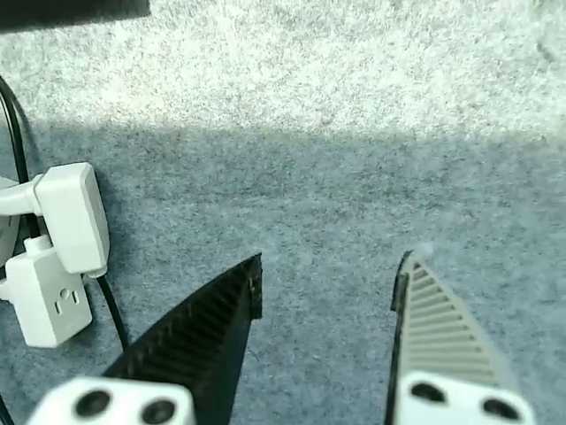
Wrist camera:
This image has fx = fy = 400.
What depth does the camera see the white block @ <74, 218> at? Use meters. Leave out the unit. 0.178
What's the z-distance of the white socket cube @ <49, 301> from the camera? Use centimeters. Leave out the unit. 19.7
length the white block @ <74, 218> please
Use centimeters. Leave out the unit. 5.2
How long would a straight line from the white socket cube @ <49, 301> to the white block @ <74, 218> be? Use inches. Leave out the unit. 2.0
